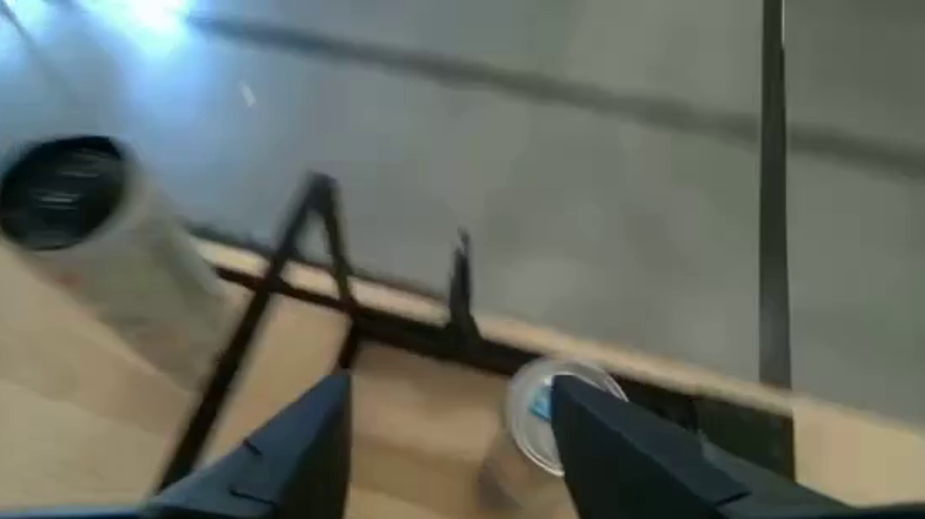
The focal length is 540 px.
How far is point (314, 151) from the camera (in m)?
1.60
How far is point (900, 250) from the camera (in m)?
1.42
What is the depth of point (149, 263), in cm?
22.4
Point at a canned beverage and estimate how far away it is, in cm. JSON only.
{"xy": [81, 215], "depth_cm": 20.1}
